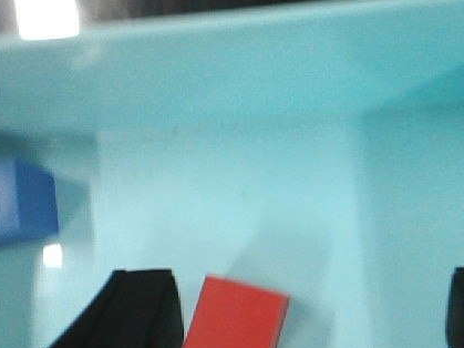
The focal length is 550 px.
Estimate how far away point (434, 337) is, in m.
0.260
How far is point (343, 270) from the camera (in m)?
0.270
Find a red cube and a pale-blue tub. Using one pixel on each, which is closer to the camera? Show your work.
Red cube: pixel (239, 317), depth ≈ 23.3 cm
Pale-blue tub: pixel (332, 153), depth ≈ 28.6 cm
Depths: 23.3 < 28.6
Closer: red cube
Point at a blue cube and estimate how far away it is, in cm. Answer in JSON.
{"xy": [6, 195], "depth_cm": 25.5}
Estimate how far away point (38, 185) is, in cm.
27.0
